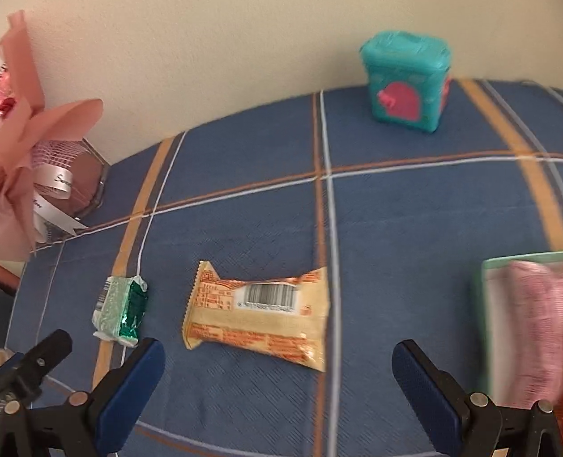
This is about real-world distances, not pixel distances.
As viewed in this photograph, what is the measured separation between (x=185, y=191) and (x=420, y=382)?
0.935ft

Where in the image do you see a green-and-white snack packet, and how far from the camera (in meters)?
[120, 306], 0.211 meters

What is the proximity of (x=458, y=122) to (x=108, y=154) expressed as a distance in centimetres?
51.4

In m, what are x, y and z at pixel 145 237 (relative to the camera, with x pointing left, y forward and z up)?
(0.151, 0.279, -0.007)

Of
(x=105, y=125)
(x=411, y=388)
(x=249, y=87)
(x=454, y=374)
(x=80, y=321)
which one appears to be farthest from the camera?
(x=105, y=125)

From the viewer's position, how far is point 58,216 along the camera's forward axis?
29.2cm

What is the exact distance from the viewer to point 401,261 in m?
0.180

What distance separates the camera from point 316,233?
21.1 centimetres

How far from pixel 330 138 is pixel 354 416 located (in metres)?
0.243

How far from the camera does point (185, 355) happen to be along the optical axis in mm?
193

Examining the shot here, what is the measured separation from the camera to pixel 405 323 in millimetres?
158

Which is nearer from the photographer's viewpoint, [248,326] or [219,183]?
[248,326]

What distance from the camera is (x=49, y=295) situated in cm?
30.9

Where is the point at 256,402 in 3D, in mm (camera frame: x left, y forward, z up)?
(17, 160, -118)

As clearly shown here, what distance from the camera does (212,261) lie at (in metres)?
0.230

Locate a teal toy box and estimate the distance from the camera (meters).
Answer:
(405, 84), 0.204 meters

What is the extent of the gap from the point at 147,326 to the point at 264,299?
134 millimetres

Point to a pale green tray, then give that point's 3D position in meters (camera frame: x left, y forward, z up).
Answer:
(483, 302), at (-0.122, 0.129, -0.041)

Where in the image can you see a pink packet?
(539, 334)

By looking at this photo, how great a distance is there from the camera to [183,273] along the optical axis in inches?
9.25

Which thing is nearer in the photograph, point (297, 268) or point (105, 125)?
point (297, 268)

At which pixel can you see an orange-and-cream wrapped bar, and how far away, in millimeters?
[261,313], 160 millimeters
